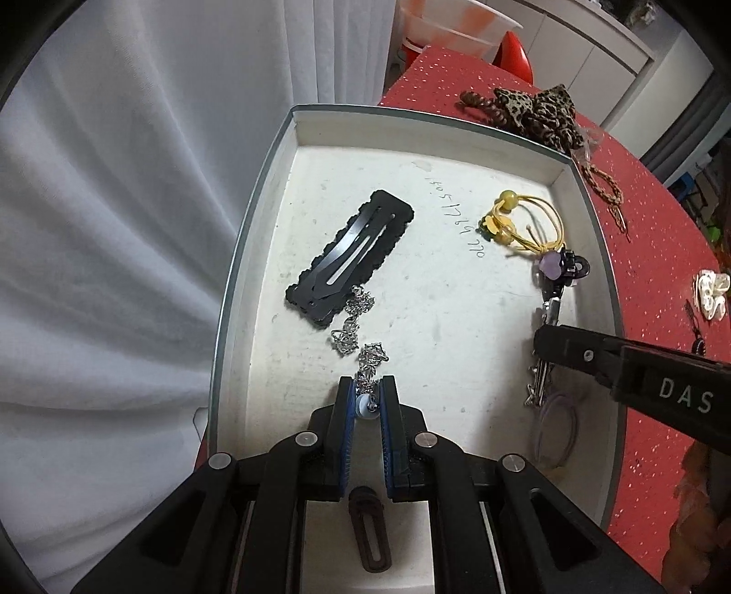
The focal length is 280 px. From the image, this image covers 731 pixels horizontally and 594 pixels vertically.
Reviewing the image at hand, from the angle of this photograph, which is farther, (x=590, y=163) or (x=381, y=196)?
(x=590, y=163)

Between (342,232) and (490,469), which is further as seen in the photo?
(342,232)

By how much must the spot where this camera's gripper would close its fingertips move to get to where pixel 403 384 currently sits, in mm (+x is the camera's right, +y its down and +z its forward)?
(17, 0, 2)

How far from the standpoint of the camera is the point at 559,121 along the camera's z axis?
0.179 m

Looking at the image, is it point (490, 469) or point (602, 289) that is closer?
point (490, 469)

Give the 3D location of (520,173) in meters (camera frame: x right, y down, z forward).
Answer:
(0.117, -0.106, 0.175)

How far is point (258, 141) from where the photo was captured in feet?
1.131

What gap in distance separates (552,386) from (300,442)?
0.141 metres

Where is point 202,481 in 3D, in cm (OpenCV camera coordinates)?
(-4.4, 4.5, 5.5)

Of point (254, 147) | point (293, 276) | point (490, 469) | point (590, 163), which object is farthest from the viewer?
point (254, 147)

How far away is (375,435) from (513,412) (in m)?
0.075

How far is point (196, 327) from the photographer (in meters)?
0.410

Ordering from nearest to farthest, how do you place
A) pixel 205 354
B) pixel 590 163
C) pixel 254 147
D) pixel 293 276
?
1. pixel 293 276
2. pixel 590 163
3. pixel 254 147
4. pixel 205 354

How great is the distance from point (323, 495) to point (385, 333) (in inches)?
3.38

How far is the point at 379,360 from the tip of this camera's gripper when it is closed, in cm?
1.3

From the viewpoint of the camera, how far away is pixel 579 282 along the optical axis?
0.505 feet

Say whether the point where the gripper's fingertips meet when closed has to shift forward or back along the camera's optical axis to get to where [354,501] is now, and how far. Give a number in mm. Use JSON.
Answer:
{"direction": "back", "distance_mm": 19}

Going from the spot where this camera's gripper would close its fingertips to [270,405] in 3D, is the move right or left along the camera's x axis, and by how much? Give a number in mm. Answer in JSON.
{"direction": "left", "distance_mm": 47}

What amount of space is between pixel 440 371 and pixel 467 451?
45 mm

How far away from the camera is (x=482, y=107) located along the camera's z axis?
0.192 m

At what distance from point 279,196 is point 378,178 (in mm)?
63

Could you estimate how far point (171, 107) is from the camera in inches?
6.55

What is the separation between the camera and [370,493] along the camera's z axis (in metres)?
0.114

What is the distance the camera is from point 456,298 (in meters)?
0.146

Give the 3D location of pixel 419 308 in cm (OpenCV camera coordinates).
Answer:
(2.6, -0.2, 14.3)

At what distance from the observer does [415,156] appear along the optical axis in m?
0.173

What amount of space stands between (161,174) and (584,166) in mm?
442
